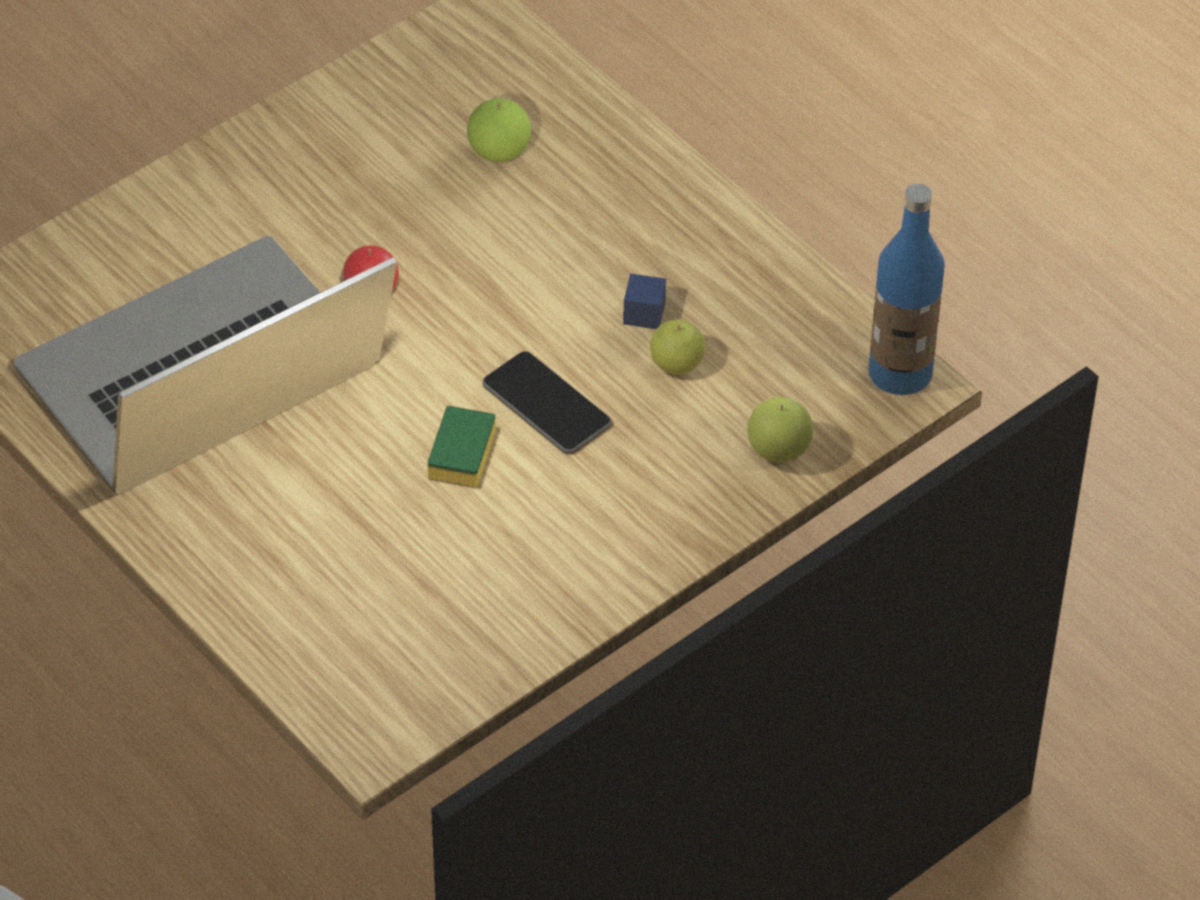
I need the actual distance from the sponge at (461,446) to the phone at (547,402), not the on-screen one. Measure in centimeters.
13 centimetres
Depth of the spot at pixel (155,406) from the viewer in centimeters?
430 centimetres
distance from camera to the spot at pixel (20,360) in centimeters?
454 centimetres
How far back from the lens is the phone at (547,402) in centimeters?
451 centimetres
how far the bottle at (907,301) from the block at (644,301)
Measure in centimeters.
34 centimetres
